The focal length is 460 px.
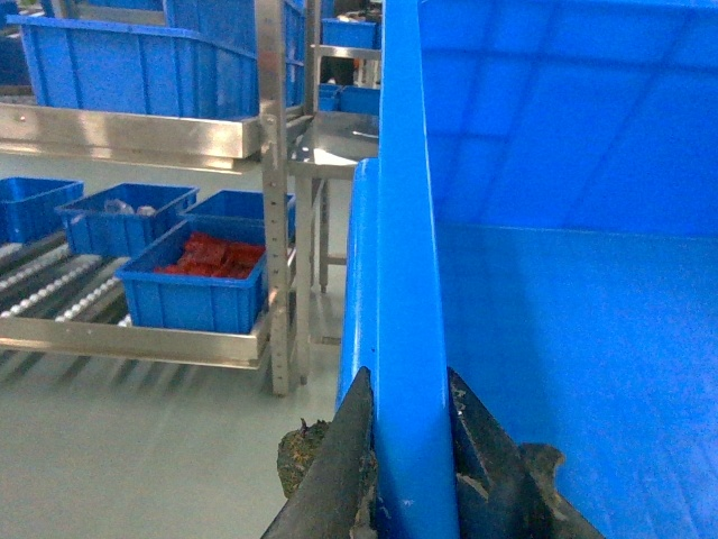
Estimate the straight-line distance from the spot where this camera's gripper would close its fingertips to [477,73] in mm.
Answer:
179

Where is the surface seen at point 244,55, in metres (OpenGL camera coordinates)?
(-0.307, 0.547, -1.094)

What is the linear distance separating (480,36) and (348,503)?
21.0 cm

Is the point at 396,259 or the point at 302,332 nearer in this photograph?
the point at 396,259

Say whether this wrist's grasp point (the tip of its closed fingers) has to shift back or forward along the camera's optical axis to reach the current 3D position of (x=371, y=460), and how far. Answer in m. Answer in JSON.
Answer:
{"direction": "back", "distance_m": 0.026}

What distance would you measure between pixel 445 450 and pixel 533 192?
255 millimetres

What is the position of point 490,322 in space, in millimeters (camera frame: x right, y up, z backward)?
(74, -26, -279)

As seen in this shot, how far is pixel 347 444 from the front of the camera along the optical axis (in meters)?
0.073

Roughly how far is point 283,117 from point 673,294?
0.907 m

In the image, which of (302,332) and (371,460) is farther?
(302,332)

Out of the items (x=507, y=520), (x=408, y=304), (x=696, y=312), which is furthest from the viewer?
(x=696, y=312)

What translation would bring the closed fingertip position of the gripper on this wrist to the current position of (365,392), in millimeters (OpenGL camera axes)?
(-10, 1, 15)

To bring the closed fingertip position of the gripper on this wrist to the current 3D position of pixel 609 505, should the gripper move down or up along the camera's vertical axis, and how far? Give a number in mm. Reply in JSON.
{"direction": "down", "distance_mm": 87}

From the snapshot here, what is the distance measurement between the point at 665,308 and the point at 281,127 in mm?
895

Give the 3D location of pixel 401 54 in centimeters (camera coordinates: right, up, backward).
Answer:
(1.1, 7.9, -15.8)

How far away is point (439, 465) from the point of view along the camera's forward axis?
0.077 metres

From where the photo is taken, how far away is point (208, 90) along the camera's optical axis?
92.2 centimetres

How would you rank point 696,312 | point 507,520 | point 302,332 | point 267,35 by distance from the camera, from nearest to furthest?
point 507,520
point 696,312
point 267,35
point 302,332

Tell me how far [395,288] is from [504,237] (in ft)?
0.778

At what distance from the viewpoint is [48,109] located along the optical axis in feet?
2.798

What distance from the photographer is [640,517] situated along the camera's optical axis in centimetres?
21.5

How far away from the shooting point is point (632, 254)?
12.44 inches

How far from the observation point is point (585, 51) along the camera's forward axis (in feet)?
0.692

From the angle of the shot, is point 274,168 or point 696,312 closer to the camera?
point 696,312

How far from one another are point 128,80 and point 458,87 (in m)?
0.840

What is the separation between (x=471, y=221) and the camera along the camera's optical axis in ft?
1.053

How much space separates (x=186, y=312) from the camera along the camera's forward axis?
3.700ft
